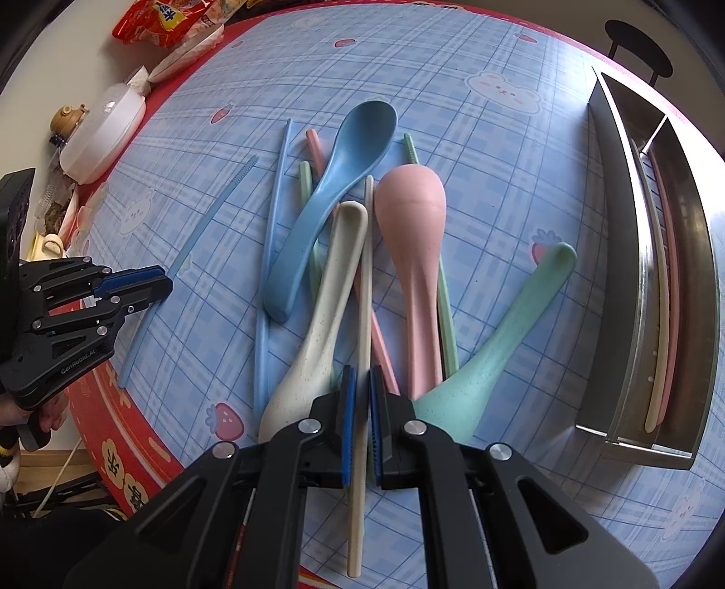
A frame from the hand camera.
Is it the spot at (142,333) or the spot at (582,260) that's closer to the camera?
Answer:
The nearer one is the spot at (582,260).
What's the depth of the spot at (326,176) in this frame? A rough figure will do.
Answer:
Close to 6 inches.
depth from camera for the spot at (453,276)
A rough figure will do.
Answer:
5 inches from the camera.
what is distance of the spot at (296,388) to the camera
A rough figure will do.
Answer:
Approximately 5 inches.
